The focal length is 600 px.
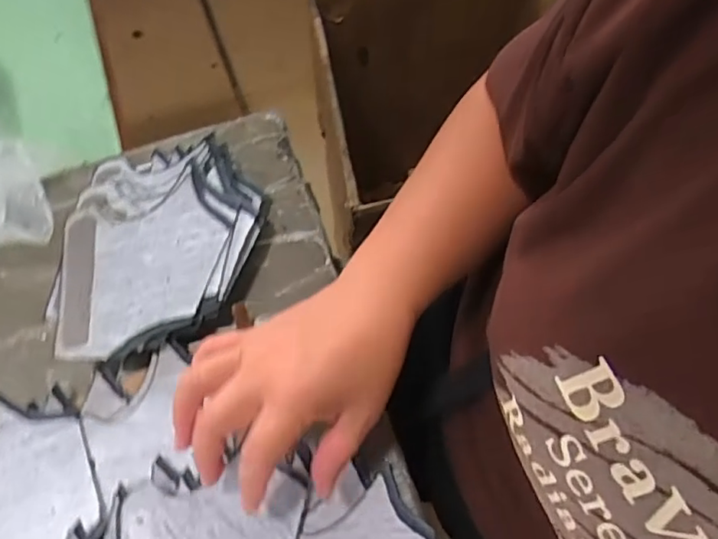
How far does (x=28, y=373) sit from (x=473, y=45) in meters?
0.69

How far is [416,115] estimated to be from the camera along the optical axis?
0.93 m

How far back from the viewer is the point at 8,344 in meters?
0.43

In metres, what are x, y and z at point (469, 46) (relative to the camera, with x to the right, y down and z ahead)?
(0.155, -0.312, 0.839)

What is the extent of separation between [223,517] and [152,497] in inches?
1.73

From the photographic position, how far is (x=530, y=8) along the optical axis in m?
0.81

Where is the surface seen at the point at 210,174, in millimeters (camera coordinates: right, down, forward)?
(-109, -70, 441)

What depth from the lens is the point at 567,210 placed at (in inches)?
11.04

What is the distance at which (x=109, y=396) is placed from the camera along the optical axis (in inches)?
15.82

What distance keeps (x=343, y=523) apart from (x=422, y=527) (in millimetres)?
50

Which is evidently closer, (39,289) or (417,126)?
(39,289)

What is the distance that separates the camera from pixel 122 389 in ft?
1.34

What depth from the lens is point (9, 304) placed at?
441mm

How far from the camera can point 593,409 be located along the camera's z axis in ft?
0.90

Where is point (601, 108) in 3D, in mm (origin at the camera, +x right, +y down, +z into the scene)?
(101, -67, 251)

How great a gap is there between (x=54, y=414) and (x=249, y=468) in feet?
0.53

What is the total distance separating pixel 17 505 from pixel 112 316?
0.13 metres

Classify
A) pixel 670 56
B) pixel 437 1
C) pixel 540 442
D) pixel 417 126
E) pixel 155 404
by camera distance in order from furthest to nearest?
pixel 417 126 → pixel 437 1 → pixel 155 404 → pixel 540 442 → pixel 670 56

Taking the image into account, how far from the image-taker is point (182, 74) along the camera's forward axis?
5.336 ft

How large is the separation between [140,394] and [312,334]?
0.15m

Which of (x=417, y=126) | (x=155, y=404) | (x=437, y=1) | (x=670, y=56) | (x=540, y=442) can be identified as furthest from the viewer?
(x=417, y=126)

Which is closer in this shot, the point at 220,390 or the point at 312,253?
the point at 220,390
